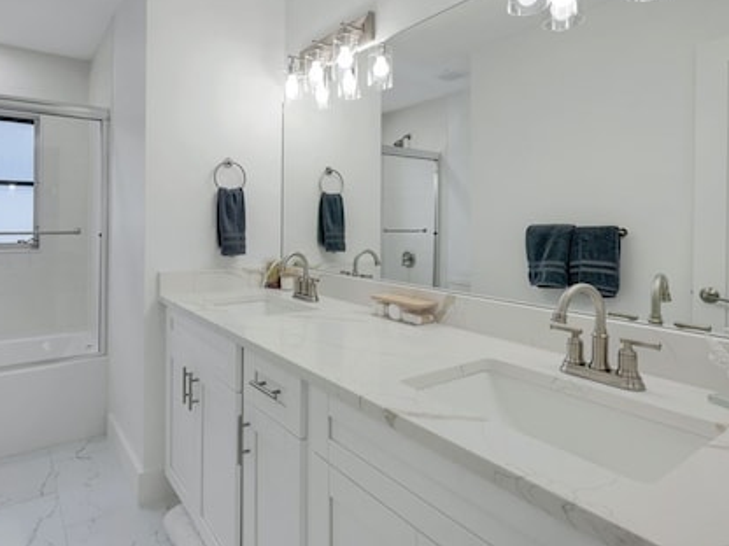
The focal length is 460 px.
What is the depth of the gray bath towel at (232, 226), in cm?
222.5
